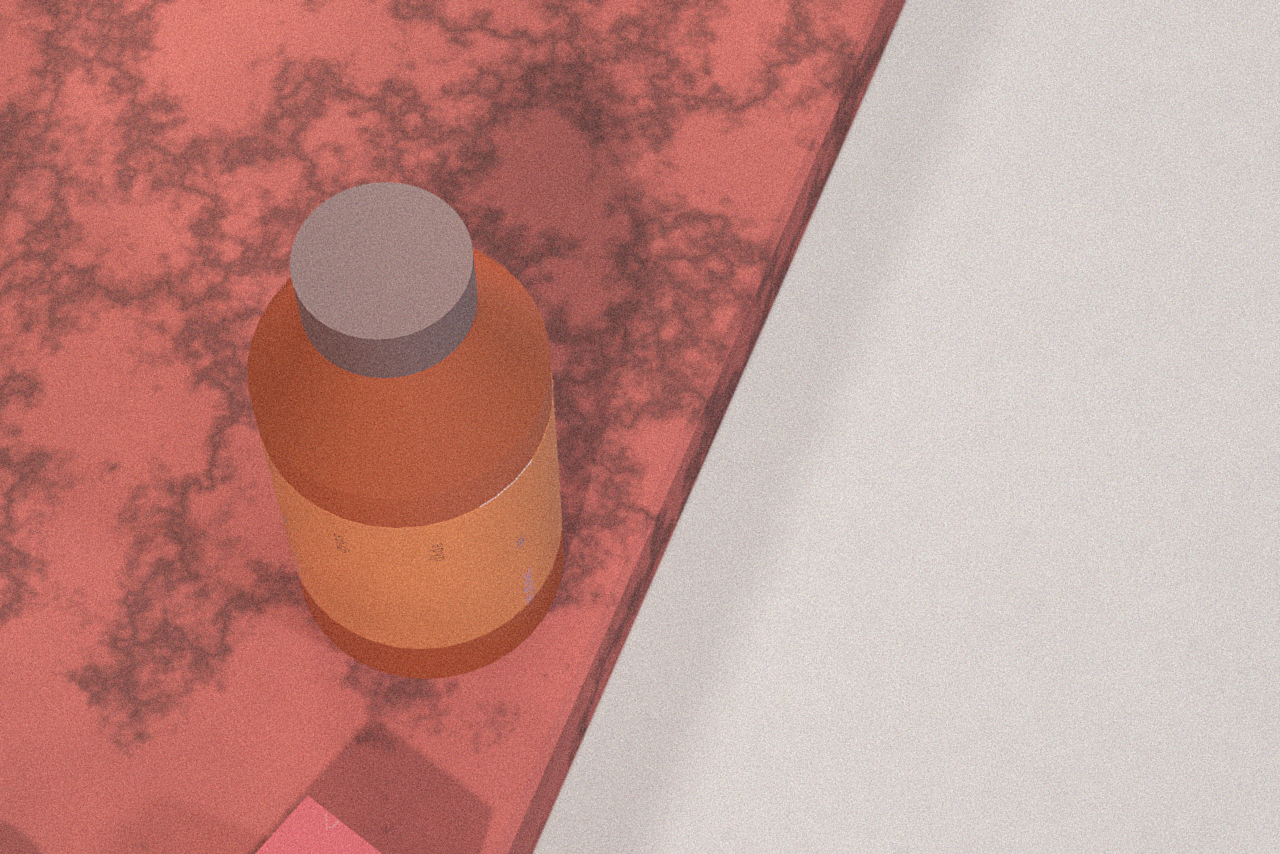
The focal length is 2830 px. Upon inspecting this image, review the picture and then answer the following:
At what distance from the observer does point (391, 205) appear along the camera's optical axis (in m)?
0.468

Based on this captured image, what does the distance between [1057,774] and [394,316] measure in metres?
1.009

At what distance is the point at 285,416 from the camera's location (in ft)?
1.582

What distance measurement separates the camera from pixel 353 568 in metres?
0.510

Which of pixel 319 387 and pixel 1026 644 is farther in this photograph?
pixel 1026 644

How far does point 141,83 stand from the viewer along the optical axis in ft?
2.025

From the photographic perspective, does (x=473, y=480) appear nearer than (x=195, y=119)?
Yes

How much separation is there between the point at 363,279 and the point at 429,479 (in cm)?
3.9

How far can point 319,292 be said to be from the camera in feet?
1.509

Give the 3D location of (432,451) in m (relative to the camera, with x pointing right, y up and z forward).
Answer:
(-0.035, -0.004, 0.478)

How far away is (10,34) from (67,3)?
1.4cm

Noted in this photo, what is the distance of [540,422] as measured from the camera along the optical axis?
1.617 feet

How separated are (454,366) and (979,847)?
97.3 centimetres

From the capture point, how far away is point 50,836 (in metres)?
0.537

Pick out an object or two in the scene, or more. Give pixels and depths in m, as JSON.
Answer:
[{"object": "bottle", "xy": [410, 435], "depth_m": 0.475}]

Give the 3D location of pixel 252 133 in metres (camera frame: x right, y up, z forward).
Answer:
(-0.084, 0.063, 0.611)

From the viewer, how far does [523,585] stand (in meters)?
0.534

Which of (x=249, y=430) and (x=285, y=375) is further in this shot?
(x=249, y=430)
